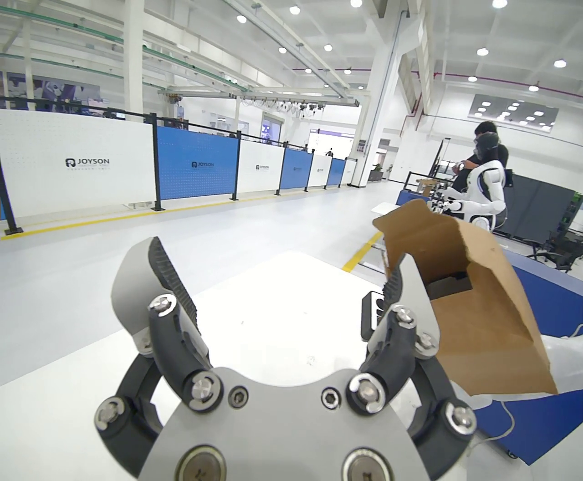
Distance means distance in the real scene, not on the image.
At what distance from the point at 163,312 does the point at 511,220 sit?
6688 millimetres

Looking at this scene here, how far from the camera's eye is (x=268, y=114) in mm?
6542

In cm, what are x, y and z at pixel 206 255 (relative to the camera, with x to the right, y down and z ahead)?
(-73.9, 8.8, 206.4)

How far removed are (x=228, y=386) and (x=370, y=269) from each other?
8.238 ft

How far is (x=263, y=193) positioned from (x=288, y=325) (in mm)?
4576

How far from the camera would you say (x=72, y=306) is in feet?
4.18

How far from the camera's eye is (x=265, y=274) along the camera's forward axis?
0.68 meters

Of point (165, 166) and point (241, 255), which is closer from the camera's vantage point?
point (241, 255)

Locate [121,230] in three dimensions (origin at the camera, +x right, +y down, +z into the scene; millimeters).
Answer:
(-1738, -175, 2273)

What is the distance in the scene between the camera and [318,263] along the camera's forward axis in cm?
80.5

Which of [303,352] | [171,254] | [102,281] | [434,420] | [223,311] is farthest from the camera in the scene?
[171,254]

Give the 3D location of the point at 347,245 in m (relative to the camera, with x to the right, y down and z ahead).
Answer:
(0.847, -0.016, 2.911)

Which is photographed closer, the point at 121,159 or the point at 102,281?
the point at 102,281

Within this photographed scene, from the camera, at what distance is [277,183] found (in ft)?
15.38

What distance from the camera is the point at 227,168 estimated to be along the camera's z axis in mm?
3535

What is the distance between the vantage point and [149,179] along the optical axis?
8.762ft

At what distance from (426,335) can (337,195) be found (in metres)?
6.33

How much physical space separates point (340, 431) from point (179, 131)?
3.36 meters

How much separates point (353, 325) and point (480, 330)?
0.43 metres

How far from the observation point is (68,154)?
1.96m

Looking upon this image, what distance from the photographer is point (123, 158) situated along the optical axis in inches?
92.94

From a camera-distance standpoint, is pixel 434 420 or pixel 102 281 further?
pixel 102 281

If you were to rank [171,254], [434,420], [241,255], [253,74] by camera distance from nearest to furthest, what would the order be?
[434,420]
[171,254]
[241,255]
[253,74]
